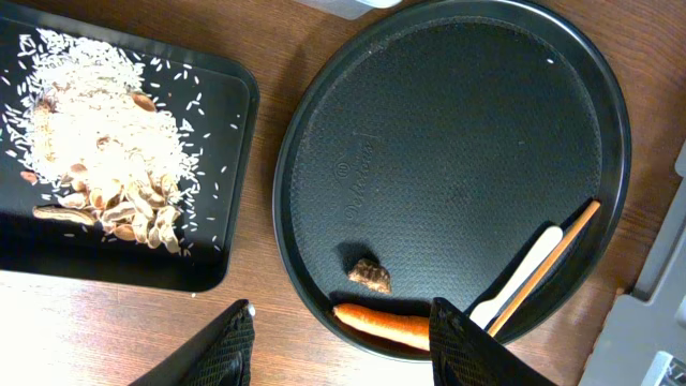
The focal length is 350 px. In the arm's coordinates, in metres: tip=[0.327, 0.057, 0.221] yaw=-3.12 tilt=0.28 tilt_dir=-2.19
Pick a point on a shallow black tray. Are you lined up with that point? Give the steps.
Shallow black tray: pixel (458, 140)
Where the gripper would land: (299, 174)
Gap right in the picture ≈ 0.151 m
Gap up in the picture ≈ 0.029 m
Picture right, in the arm's axes = (cos(yaw), sin(yaw)) = (cos(-3.12), sin(-3.12)) = (-1.000, -0.022)
Picture up, in the arm's axes = (-sin(yaw), cos(yaw)) = (0.022, -1.000)
Move = gap right * picture right + gap up * picture up = 0.151 * (-1.000, -0.022) + 0.029 * (0.022, -1.000) = (-0.150, -0.032) m
Goal = tip + move = (0.327, 0.057) + (-0.150, -0.032) = (0.177, 0.025) m
Distance to move = sqrt((-0.150)^2 + (-0.032)^2) = 0.153 m
Lined up (within 0.02 m)? 0.153 >= 0.02, so no
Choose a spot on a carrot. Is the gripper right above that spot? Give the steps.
Carrot: pixel (401, 328)
Where the gripper would land: (299, 174)
Gap right in the picture ≈ 0.097 m
Gap up in the picture ≈ -0.156 m
Picture right, in the arm's axes = (cos(yaw), sin(yaw)) = (cos(-3.12), sin(-3.12)) = (-1.000, -0.022)
Picture up, in the arm's axes = (-sin(yaw), cos(yaw)) = (0.022, -1.000)
Move = gap right * picture right + gap up * picture up = 0.097 * (-1.000, -0.022) + (-0.156) * (0.022, -1.000) = (-0.100, 0.154) m
Goal = tip + move = (0.327, 0.057) + (-0.100, 0.154) = (0.227, 0.211) m
Distance to move = sqrt((-0.100)^2 + 0.154^2) = 0.184 m
Lined up (within 0.02 m)? 0.184 >= 0.02, so no
